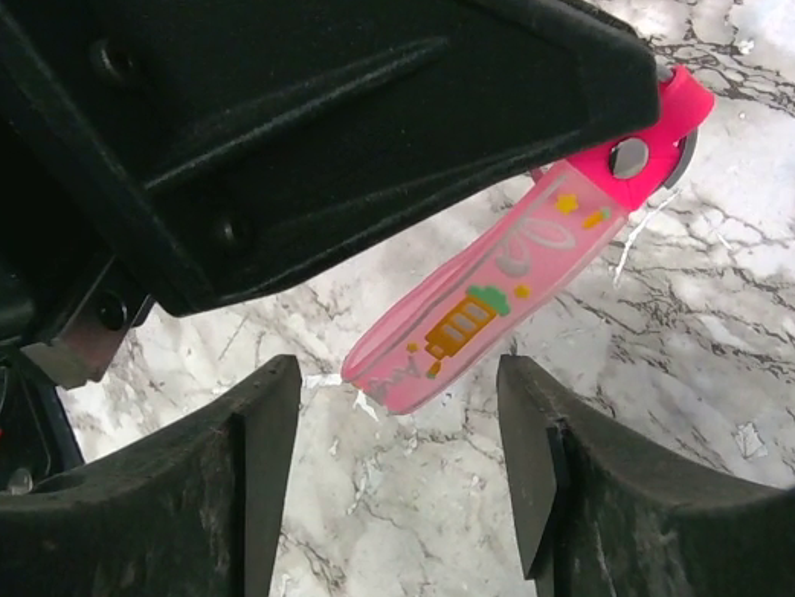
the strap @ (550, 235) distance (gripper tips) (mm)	55
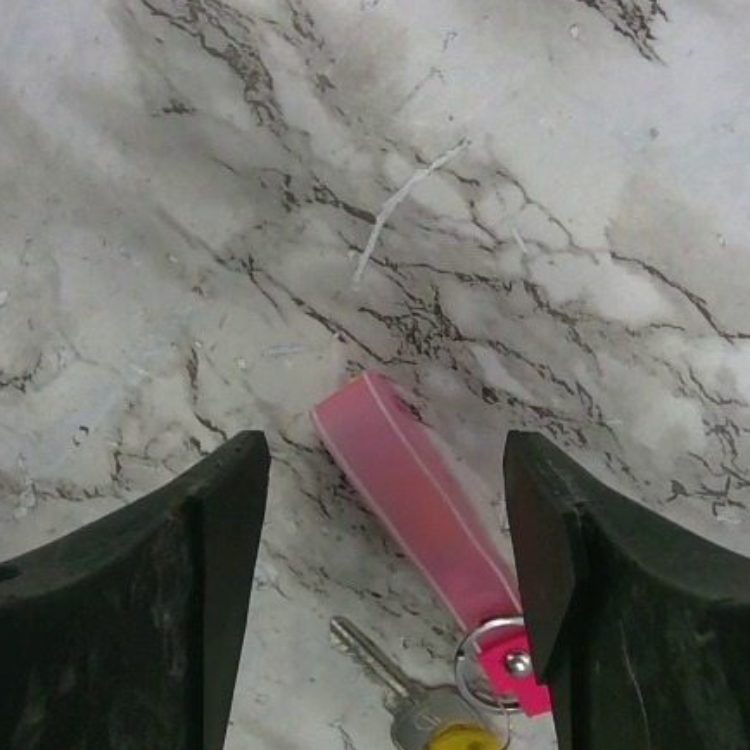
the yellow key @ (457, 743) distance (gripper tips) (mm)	96
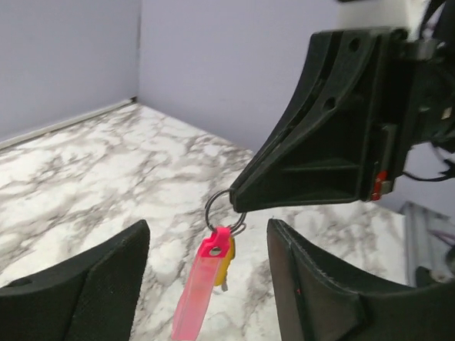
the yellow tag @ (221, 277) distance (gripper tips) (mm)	67
